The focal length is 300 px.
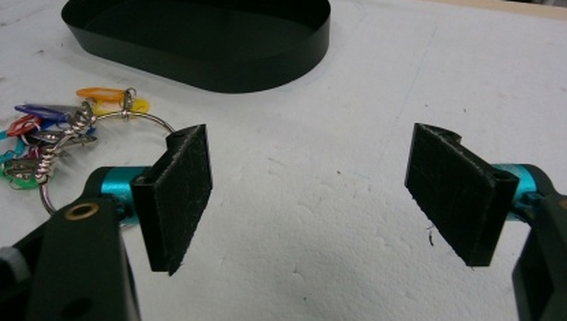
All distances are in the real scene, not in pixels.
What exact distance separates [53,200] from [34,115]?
0.082 m

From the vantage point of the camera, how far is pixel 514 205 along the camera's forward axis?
7.7 centimetres

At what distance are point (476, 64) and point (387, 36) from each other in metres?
0.082

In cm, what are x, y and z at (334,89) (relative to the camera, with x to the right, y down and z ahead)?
(4.0, -5.6, 23.5)

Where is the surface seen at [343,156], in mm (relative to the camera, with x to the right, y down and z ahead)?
(39, -3, 191)

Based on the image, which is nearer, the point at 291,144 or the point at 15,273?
the point at 15,273

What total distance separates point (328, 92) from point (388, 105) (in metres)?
0.047

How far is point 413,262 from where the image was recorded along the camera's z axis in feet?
0.474

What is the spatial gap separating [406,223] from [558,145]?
11.6 cm

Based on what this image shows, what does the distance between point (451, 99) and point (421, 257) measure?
130mm

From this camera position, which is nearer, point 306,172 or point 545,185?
point 545,185

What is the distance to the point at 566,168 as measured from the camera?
6.74 inches

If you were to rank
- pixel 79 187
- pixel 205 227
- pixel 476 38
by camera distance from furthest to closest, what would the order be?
pixel 476 38, pixel 79 187, pixel 205 227

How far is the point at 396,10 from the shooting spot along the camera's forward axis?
0.311 metres

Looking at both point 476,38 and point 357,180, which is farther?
point 476,38

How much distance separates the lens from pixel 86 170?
202 mm

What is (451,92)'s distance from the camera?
0.727 feet

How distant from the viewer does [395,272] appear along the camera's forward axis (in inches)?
5.61

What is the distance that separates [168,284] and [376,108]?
6.87 inches

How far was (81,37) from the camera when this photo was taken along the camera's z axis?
28.9 cm

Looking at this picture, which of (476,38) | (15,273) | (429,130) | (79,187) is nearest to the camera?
(15,273)

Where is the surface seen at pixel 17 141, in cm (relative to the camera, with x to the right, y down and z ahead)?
(-19.6, -1.4, 21.8)

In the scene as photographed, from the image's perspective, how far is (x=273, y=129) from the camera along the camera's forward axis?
0.695 ft
